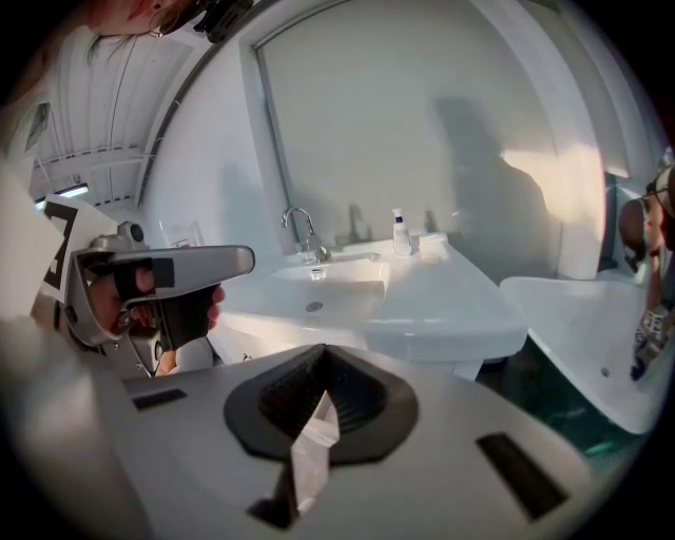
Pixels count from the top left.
I want the one farther from the camera, pixel column 399, row 184 or pixel column 263, row 375.
Answer:
Pixel column 399, row 184
I want the one farther from the camera, pixel column 217, row 225 or pixel column 479, row 320.
Answer:
Pixel column 217, row 225
I want the one farther from the camera, pixel column 306, row 148 or pixel column 193, row 286.
Answer:
Pixel column 306, row 148
